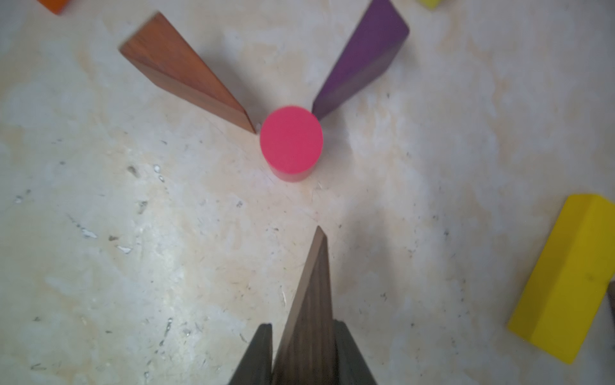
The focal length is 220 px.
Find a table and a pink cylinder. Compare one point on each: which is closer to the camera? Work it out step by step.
Table: pixel (100, 199), depth ≈ 13.1 cm
Pink cylinder: pixel (290, 138), depth ≈ 10.5 cm
Comparison: 10.5 < 13.1
Closer: pink cylinder
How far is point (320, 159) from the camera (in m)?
0.14
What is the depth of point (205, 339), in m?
0.13
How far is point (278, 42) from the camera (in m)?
0.14
